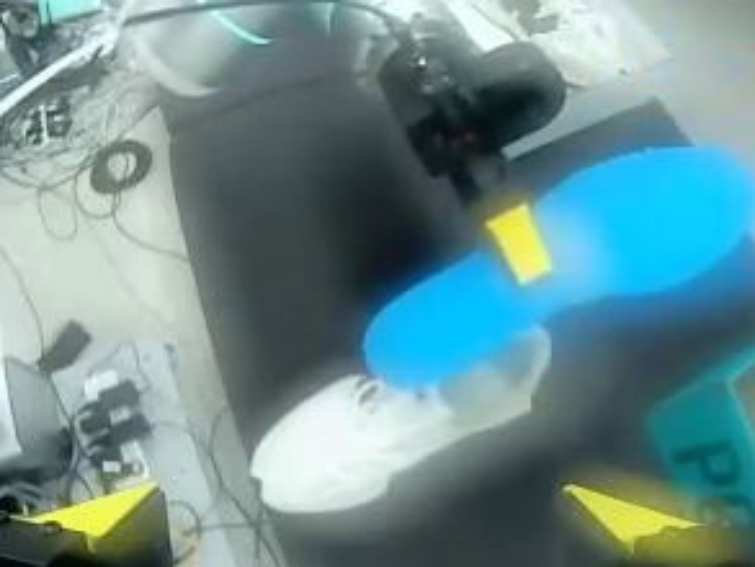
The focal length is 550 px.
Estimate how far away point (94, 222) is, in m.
1.462
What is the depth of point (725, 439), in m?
0.402
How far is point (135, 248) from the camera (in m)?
1.434
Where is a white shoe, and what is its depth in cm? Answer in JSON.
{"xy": [331, 457], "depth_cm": 43.4}
